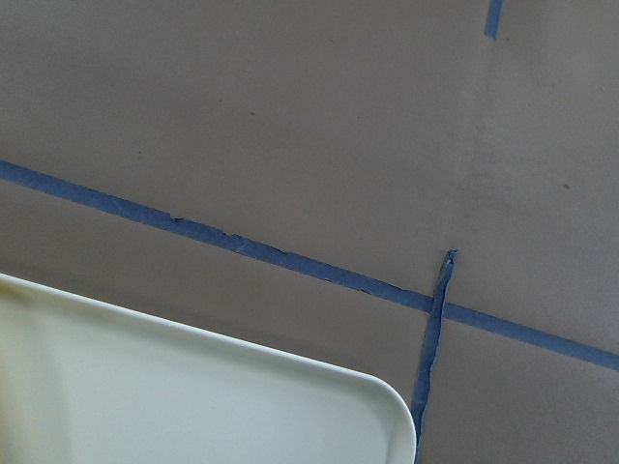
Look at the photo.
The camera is 258 millimeters above the table.
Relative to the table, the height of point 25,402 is 0 millimeters.
